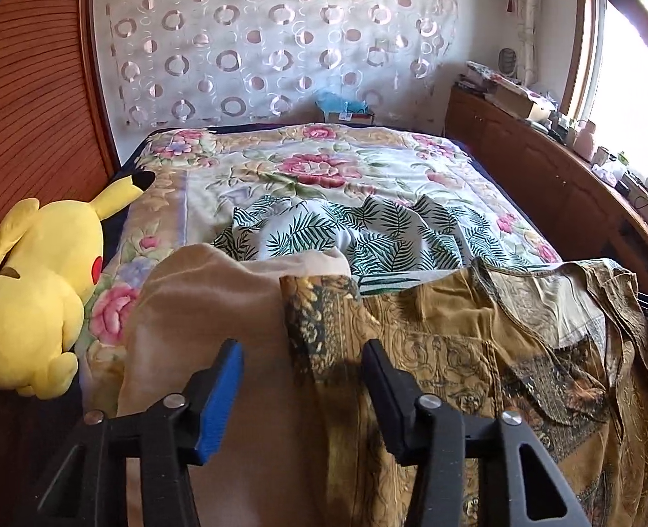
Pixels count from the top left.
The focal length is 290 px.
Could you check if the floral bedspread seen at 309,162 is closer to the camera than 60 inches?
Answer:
Yes
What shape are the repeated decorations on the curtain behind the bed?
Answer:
They are round, like circles and rings.
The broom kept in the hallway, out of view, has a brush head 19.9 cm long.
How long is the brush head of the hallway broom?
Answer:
19.9 cm
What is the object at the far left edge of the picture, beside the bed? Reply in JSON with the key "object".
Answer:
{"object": "yellow Pikachu plush toy"}
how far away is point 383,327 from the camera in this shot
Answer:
7.0 inches
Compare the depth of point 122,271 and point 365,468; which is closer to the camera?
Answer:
Point 365,468
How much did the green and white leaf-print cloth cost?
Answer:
I can't tell its price from the photo.
